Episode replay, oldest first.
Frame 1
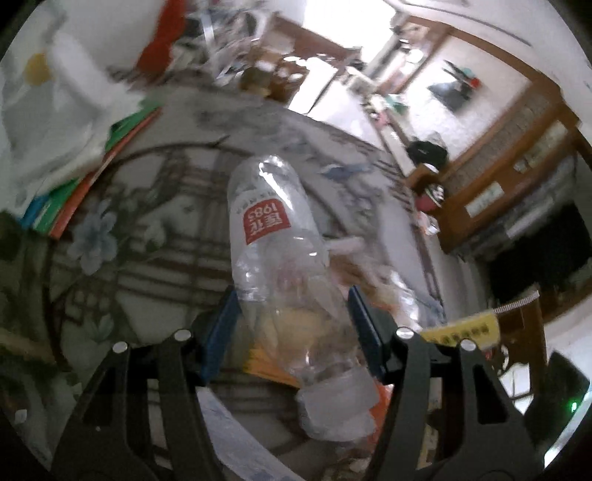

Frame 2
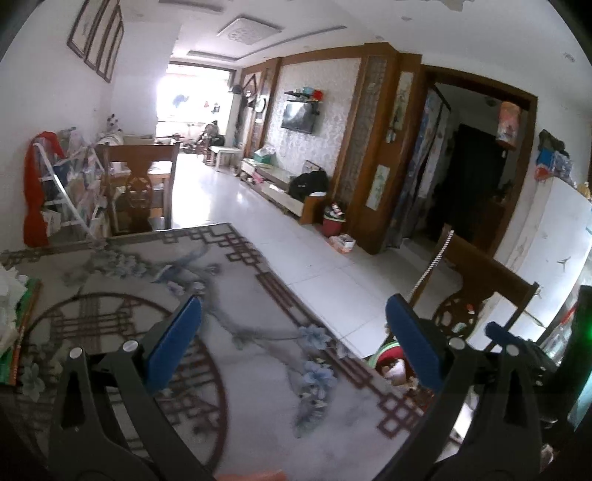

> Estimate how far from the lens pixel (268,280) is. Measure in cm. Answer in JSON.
{"value_cm": 53.6}
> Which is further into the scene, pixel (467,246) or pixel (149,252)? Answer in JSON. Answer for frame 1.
{"value": "pixel (467,246)"}
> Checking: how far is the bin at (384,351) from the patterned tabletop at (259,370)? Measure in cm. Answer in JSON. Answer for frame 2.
{"value_cm": 34.5}
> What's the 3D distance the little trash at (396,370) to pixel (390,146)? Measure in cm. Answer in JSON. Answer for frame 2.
{"value_cm": 216.2}
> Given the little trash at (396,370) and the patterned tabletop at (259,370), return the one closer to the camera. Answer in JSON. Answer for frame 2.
{"value": "patterned tabletop"}
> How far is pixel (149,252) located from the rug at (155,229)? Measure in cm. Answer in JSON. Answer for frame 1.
{"value_cm": 2.9}
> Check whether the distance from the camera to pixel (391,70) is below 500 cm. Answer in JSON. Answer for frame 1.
{"value": true}
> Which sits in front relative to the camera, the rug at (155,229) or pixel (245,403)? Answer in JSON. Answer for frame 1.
{"value": "pixel (245,403)"}
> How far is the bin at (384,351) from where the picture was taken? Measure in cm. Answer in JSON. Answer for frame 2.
{"value_cm": 49.0}
